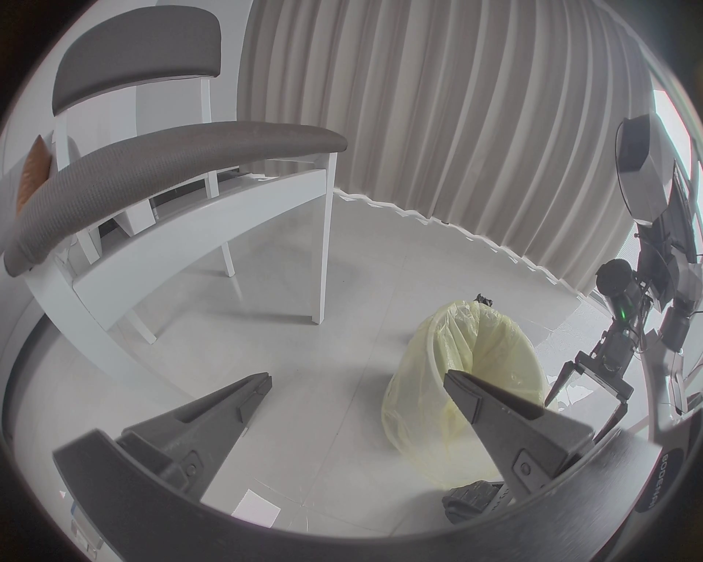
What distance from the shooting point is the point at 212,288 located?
21.75 inches

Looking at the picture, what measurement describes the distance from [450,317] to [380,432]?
0.29 metres

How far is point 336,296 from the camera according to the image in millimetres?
616

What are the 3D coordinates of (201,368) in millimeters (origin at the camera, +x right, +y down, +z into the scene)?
(-370, 211, 364)

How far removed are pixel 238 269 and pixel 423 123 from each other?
1297 millimetres

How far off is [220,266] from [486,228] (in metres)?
1.59

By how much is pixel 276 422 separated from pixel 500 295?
1.00 metres

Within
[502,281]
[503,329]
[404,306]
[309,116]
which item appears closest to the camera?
[503,329]

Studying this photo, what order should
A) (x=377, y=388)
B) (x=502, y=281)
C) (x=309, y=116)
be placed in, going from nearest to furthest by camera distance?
(x=377, y=388) → (x=502, y=281) → (x=309, y=116)

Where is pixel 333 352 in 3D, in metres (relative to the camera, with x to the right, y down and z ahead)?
(-0.047, 0.179, 0.470)

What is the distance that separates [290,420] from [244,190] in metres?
0.41

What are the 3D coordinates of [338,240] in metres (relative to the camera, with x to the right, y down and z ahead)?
(-0.064, -0.195, 0.881)

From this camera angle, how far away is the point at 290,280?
25.19 inches

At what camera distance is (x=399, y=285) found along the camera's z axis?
2.317 feet

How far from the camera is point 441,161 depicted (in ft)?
3.31

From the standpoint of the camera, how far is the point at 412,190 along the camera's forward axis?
120.0 centimetres

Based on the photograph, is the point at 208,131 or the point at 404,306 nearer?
the point at 208,131

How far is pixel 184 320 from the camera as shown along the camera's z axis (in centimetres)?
44.4

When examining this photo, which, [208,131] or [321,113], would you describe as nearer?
[208,131]

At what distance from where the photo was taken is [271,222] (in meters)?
0.94

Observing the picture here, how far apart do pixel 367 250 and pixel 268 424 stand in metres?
0.74

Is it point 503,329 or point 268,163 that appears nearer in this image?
point 503,329

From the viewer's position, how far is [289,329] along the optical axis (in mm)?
497
